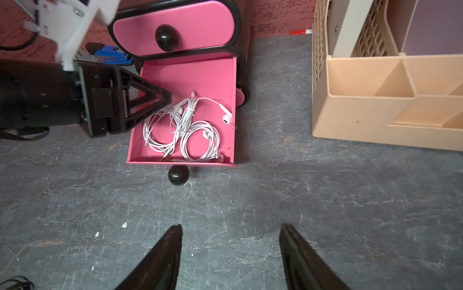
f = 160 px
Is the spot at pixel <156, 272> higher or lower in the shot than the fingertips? lower
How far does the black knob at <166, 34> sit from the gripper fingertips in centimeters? 22.7
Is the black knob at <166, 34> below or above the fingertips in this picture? above
